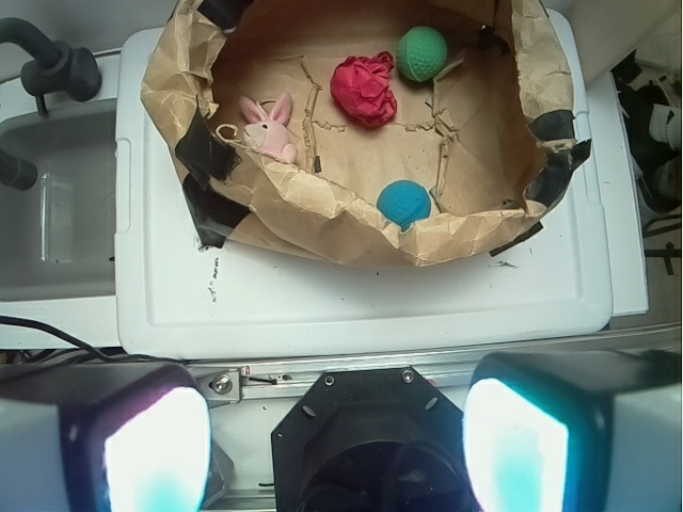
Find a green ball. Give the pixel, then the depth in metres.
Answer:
(423, 53), 0.270 metres

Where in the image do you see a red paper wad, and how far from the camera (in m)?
(364,89), 0.261 m

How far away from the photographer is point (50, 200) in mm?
306

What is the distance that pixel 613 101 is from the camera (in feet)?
0.992

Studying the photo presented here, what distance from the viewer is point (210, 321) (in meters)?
0.293

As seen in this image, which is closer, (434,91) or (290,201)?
(290,201)

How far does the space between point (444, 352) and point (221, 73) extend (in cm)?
31.1

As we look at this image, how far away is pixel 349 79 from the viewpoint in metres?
0.267

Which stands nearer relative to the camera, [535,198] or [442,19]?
[535,198]

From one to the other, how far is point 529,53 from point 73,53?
35.7 centimetres

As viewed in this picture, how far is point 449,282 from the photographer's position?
0.962 ft

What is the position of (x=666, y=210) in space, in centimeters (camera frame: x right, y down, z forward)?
(31.9, -4.7, 29.5)

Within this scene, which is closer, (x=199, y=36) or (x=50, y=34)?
(x=199, y=36)

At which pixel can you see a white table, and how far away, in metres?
[353, 305], 0.293 metres

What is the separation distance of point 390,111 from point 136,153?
8.81 inches

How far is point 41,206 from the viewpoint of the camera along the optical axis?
30.6 centimetres

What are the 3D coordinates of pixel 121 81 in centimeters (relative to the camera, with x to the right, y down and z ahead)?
(-18.7, -16.5, 30.9)

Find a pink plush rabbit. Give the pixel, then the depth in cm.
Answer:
[268, 125], 27.2 cm

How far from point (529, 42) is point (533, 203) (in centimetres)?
9.8

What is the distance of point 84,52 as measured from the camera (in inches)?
11.60

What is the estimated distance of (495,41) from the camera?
274mm
